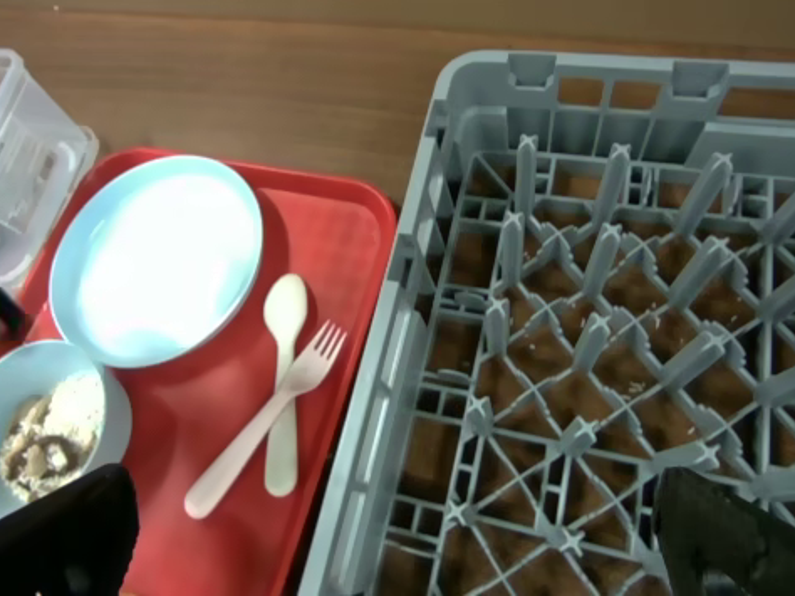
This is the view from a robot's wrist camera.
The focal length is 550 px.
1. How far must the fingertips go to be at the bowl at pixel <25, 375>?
Around 40.4 centimeters, I'd say.
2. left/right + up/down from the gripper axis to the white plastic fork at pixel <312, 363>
You'd move 5.9 centimeters to the left and 13.0 centimeters down.
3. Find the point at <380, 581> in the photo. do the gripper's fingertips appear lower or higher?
The gripper's fingertips are higher in the photo.
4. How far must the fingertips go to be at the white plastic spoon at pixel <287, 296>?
Around 32.0 centimeters, I'd say.
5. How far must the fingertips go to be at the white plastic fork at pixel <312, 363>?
Around 28.9 centimeters, I'd say.
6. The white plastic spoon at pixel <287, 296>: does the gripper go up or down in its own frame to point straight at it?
You'd move down.
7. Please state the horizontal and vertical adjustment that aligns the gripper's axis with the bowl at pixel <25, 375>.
In the gripper's own frame, pointing the fingers straight at the bowl at pixel <25, 375> calls for a shift of 27.2 centimeters to the left and 14.7 centimeters down.
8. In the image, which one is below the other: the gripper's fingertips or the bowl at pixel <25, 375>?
In the image, the gripper's fingertips are below the bowl at pixel <25, 375>.
